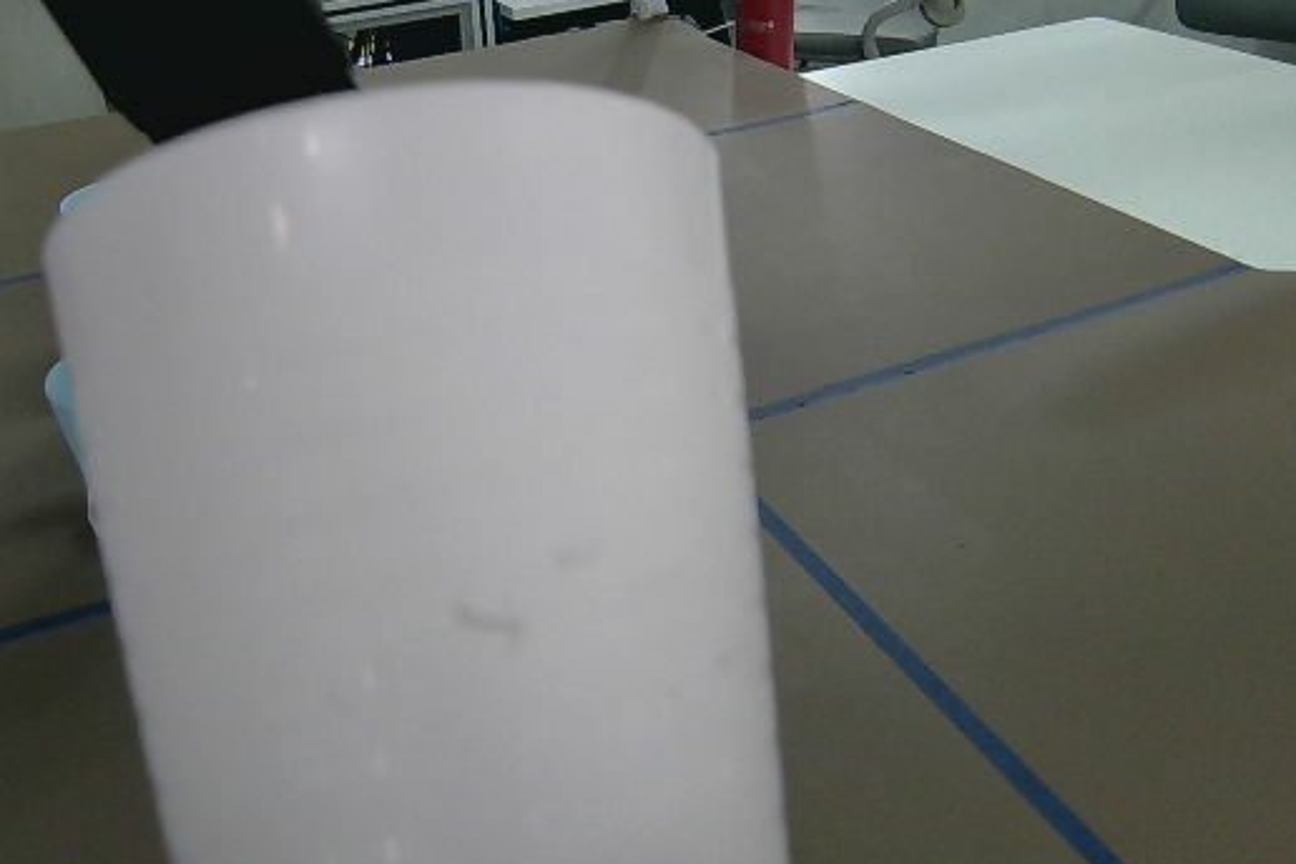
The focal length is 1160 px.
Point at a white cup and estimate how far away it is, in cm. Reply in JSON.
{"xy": [403, 352], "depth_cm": 12.3}
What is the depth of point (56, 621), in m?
0.51
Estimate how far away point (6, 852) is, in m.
0.41
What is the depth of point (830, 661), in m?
0.46
